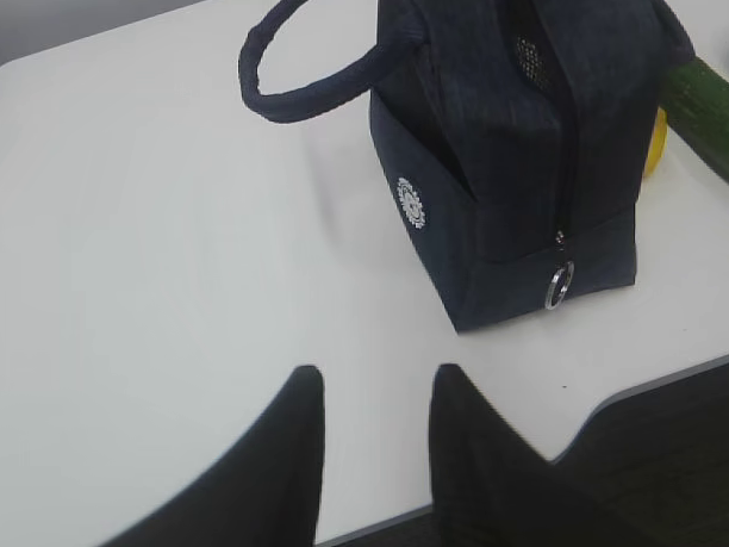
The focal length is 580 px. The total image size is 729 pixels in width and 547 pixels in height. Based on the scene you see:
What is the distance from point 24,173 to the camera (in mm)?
576

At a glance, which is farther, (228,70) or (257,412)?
(228,70)

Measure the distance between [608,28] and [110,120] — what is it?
50.0 cm

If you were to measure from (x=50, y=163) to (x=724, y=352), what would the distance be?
58.8cm

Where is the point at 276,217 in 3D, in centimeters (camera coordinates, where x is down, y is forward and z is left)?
(-4.6, 48.0, 7.2)

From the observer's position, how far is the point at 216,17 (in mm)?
679

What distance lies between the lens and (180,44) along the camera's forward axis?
0.66 m

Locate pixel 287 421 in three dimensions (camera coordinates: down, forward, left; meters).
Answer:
(0.023, 0.094, 0.012)

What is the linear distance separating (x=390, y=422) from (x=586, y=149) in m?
0.20

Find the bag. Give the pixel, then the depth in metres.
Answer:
(519, 165), 0.276 metres

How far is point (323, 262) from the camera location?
1.461 feet

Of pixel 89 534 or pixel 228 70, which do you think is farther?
pixel 228 70

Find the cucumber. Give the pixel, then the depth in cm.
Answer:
(710, 117), 41.5 cm

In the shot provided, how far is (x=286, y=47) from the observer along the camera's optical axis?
2.022 ft

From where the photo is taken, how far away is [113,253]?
492 mm

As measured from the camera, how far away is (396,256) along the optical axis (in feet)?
1.43

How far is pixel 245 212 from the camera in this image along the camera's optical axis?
0.49 metres

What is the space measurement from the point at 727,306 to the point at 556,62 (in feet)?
0.67
